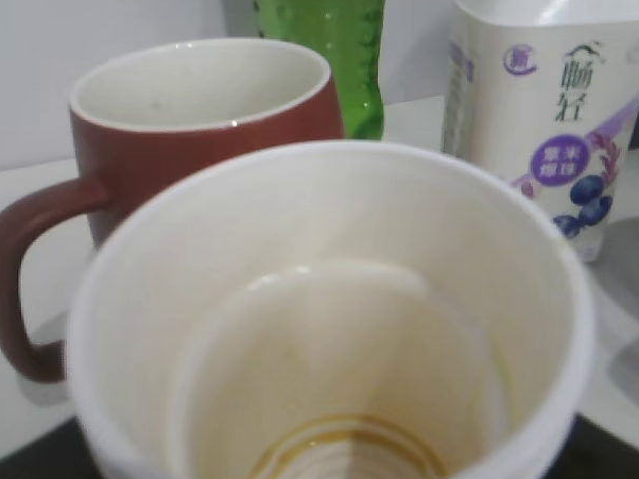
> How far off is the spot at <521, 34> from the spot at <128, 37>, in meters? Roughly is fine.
About 0.21 m.
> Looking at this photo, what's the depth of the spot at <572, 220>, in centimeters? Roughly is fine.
The camera is 19 cm from the spot at <572, 220>.
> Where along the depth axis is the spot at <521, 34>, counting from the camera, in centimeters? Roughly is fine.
About 16 cm.
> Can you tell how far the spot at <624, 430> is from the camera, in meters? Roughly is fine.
I'd say 0.15 m.
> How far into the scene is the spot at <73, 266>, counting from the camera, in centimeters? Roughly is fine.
About 22 cm from the camera.
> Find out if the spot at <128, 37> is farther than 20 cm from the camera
Yes.
